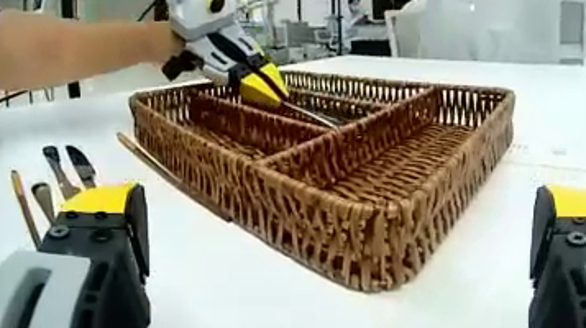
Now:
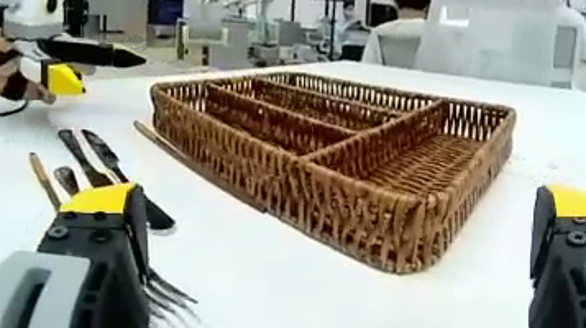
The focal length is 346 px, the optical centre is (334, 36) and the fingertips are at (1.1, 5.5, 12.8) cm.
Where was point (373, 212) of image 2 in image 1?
[329, 222]
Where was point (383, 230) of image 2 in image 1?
[341, 243]
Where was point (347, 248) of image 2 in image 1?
[308, 261]
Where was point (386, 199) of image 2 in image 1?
[338, 208]
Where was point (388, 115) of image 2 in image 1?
[371, 108]
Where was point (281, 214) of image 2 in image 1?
[244, 223]
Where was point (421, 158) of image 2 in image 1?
[410, 153]
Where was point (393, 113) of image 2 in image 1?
[378, 106]
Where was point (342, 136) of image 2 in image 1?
[311, 136]
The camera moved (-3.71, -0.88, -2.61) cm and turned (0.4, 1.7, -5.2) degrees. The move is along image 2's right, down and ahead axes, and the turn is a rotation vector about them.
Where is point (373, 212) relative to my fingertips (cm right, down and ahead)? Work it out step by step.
Match in image 1: (329, 222)
Lens distortion: too large to triangulate
Estimated depth ≈ 17.3 cm
Right of the camera ≈ 2.1 cm
Down from the camera ≈ 9.8 cm
Offset = (right, down, depth) - fingertips = (2.1, 9.8, 17.3) - (1.1, 5.5, 12.8) = (1.0, 4.3, 4.5) cm
Between the fingers? no
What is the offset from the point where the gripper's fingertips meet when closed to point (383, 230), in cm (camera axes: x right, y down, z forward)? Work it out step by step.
Match in image 1: (341, 243)
Lens distortion: too large to triangulate
Estimated depth ≈ 16.8 cm
Right of the camera ≈ 2.7 cm
Down from the camera ≈ 10.8 cm
Offset = (right, down, depth) - fingertips = (2.7, 10.8, 16.8) - (1.1, 5.5, 12.8) = (1.6, 5.3, 4.0) cm
Between the fingers? no
